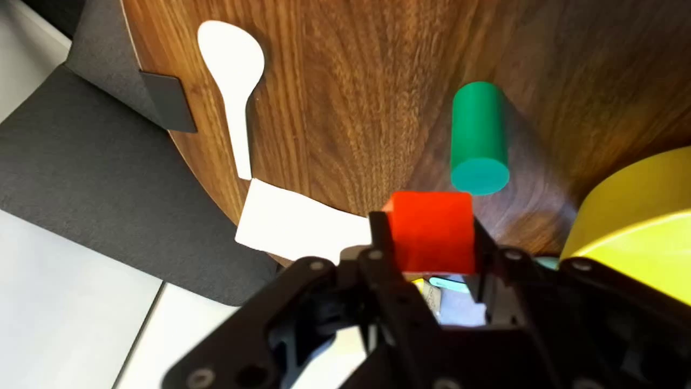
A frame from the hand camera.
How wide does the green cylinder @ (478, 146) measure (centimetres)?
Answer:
Looks like 2.6 cm.
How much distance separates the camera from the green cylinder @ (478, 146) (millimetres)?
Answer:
About 193 mm from the camera.
